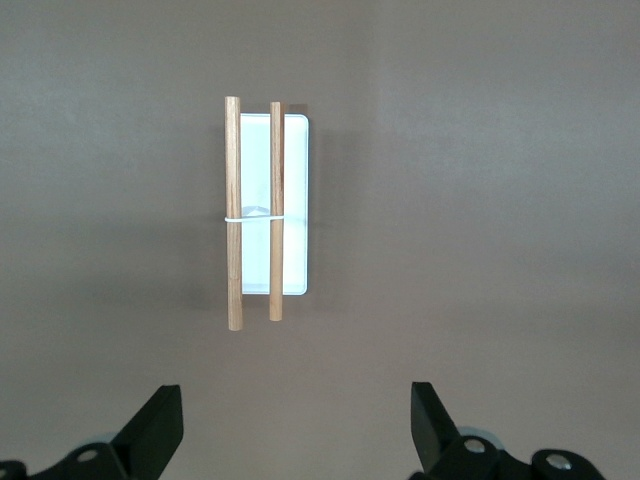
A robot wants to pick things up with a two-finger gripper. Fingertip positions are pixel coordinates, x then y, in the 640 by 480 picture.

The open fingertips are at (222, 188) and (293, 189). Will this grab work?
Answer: Yes

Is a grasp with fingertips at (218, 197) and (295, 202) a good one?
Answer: Yes

